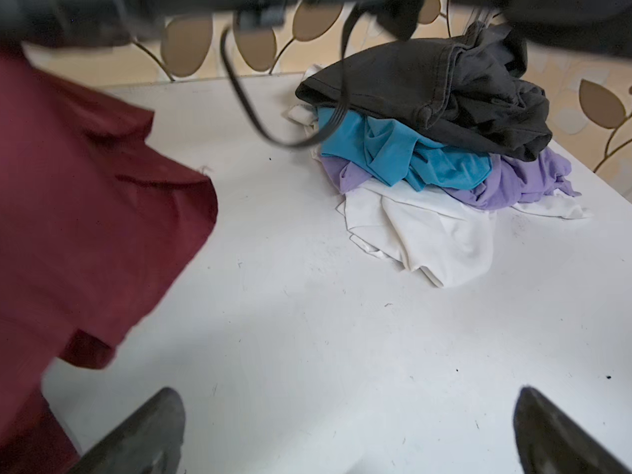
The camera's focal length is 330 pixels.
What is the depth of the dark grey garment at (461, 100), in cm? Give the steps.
Actual size ~ 23.2 cm
Endpoints: (371, 115), (542, 88)
Size in pixels = sqrt((542 - 371)**2 + (115 - 88)**2) = 173 px
Depth = focal length * actual size / size in pixels = 330 * 23.2 / 173 = 44.3 cm
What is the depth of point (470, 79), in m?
0.414
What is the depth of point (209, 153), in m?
0.416
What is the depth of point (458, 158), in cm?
44.6
